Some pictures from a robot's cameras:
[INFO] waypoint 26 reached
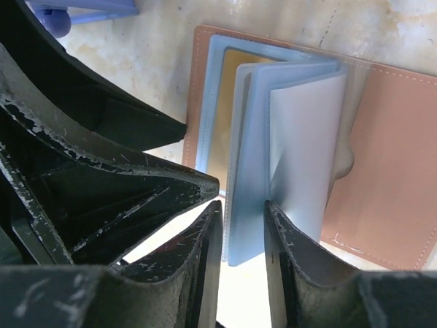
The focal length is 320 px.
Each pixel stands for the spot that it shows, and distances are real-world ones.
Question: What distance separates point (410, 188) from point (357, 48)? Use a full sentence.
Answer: A straight line from point (410, 188) to point (357, 48) would be 7.8 centimeters long.

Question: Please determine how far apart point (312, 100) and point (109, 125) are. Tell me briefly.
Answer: Straight-line distance, point (312, 100) to point (109, 125): 11.1 centimeters.

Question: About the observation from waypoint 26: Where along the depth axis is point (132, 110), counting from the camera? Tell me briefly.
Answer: Measured from the camera, point (132, 110) is 18.2 centimeters away.

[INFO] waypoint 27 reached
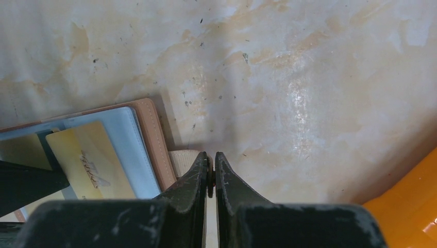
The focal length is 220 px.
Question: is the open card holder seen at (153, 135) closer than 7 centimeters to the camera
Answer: No.

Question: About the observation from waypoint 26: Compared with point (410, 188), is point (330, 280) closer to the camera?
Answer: Yes.

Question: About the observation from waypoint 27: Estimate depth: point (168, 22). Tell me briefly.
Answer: Point (168, 22) is at a depth of 14.8 centimeters.

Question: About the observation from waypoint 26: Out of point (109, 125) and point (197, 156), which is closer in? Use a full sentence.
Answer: Weighing point (109, 125) against point (197, 156) for camera distance, the nearer is point (109, 125).

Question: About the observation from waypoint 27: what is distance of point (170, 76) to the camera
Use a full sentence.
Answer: As far as I can tell, point (170, 76) is 15.8 centimeters from the camera.

